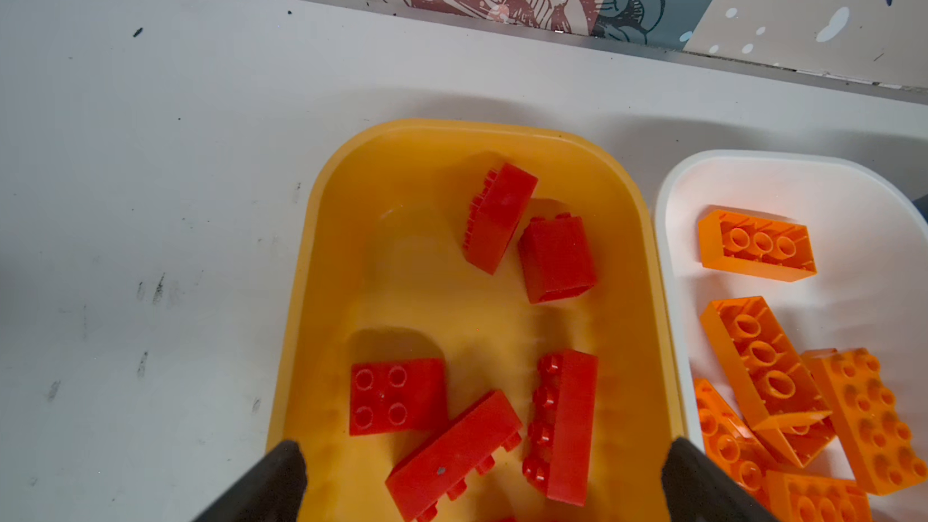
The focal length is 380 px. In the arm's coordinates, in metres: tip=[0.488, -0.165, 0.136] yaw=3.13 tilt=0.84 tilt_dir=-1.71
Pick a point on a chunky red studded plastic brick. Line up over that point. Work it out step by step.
Chunky red studded plastic brick: at (429, 473)
Where the gripper would land: (453, 430)
Offset right in the image ≈ -0.011 m
Offset up in the image ≈ -0.016 m
Image right, in the arm's axes = (cos(yaw), sin(yaw)) = (cos(3.13), sin(3.13)) = (-1.000, 0.012)
Image up, in the arm's axes = (-sin(yaw), cos(yaw)) = (-0.012, -1.000)
Move = offset right · image right + offset up · image up = -0.011 · (-1.000, 0.012) + (-0.016) · (-0.012, -1.000) = (0.011, 0.016) m
New position = tip + move = (0.488, -0.165) + (0.011, 0.016) = (0.499, -0.149) m
Distance to move = √(0.011² + 0.016²) = 0.019 m
Lined up already (within 0.02 m)? 0.019 < 0.02, so yes
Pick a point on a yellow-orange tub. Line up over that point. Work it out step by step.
Yellow-orange tub: at (388, 298)
Where the gripper would land: (453, 430)
Offset right in the image ≈ -0.037 m
Offset up in the image ≈ 0.065 m
Image right, in the arm's axes = (cos(yaw), sin(yaw)) = (cos(3.13), sin(3.13)) = (-1.000, 0.012)
Image up, in the arm's axes = (-sin(yaw), cos(yaw)) = (-0.012, -1.000)
Move = offset right · image right + offset up · image up = -0.037 · (-1.000, 0.012) + 0.065 · (-0.012, -1.000) = (0.036, -0.065) m
New position = tip + move = (0.488, -0.165) + (0.036, -0.065) = (0.524, -0.230) m
Distance to move = √(0.036² + (-0.065)²) = 0.074 m
Lined up already (within 0.02 m)? 0.074 ≥ 0.02, so no
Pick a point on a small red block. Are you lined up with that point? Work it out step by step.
Small red block: at (396, 392)
Where the gripper would land: (453, 430)
Offset right in the image ≈ -0.028 m
Offset up in the image ≈ 0.017 m
Image right, in the arm's axes = (cos(yaw), sin(yaw)) = (cos(3.13), sin(3.13)) = (-1.000, 0.012)
Image up, in the arm's axes = (-sin(yaw), cos(yaw)) = (-0.012, -1.000)
Move = offset right · image right + offset up · image up = -0.028 · (-1.000, 0.012) + 0.017 · (-0.012, -1.000) = (0.028, -0.017) m
New position = tip + move = (0.488, -0.165) + (0.028, -0.017) = (0.516, -0.182) m
Distance to move = √(0.028² + (-0.017)²) = 0.033 m
Lined up (within 0.02 m)? 0.033 ≥ 0.02, so no
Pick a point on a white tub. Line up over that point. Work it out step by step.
White tub: at (880, 298)
Where the gripper would land: (453, 430)
Offset right in the image ≈ 0.251 m
Offset up in the image ≈ 0.061 m
Image right, in the arm's axes = (cos(yaw), sin(yaw)) = (cos(3.13), sin(3.13)) = (-1.000, 0.012)
Image up, in the arm's axes = (-sin(yaw), cos(yaw)) = (-0.012, -1.000)
Move = offset right · image right + offset up · image up = 0.251 · (-1.000, 0.012) + 0.061 · (-0.012, -1.000) = (-0.252, -0.058) m
New position = tip + move = (0.488, -0.165) + (-0.252, -0.058) = (0.236, -0.223) m
Distance to move = √((-0.252)² + (-0.058)²) = 0.259 m
Lined up already (within 0.02 m)? 0.259 ≥ 0.02, so no
